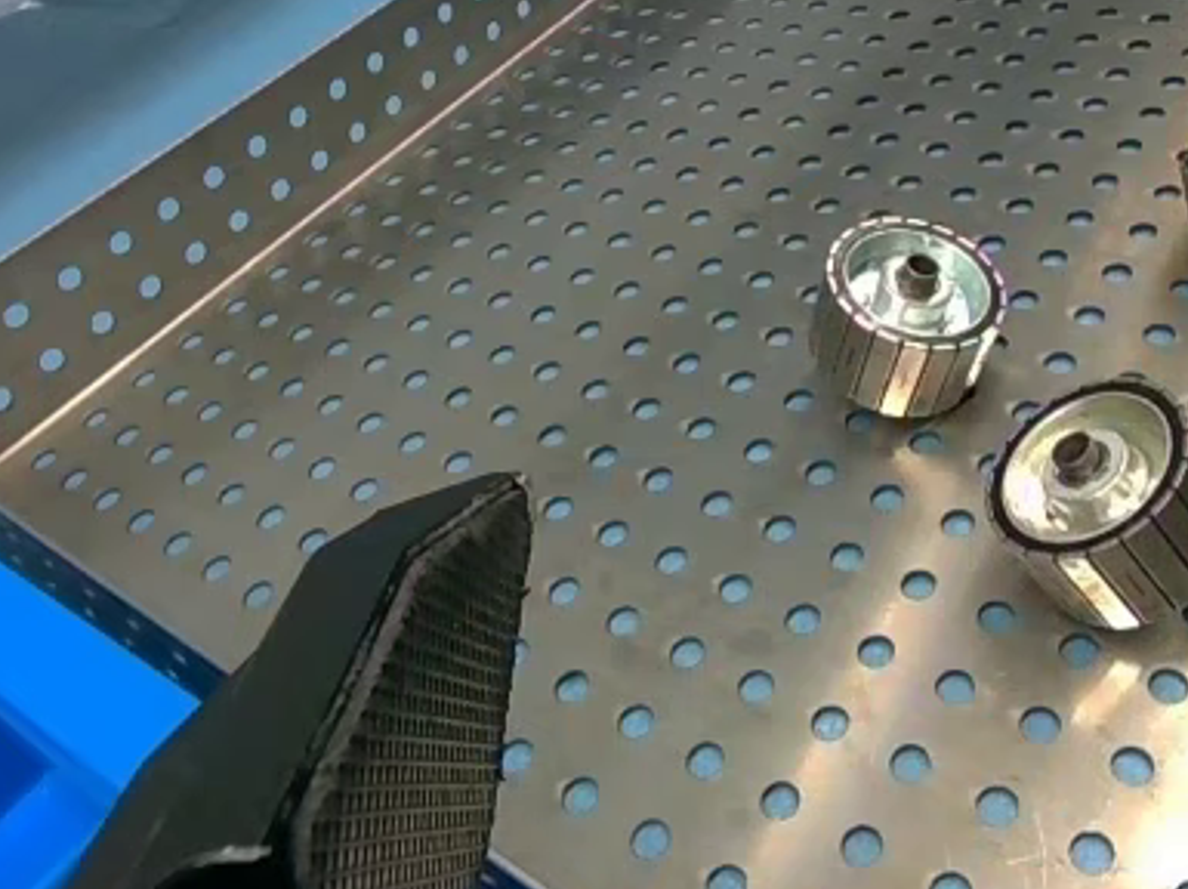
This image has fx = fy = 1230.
- the metal roller located at x=911, y=300 width (real) (centimeters): 4.1
- camera depth of the metal roller located at x=911, y=300 (centimeters): 27.4
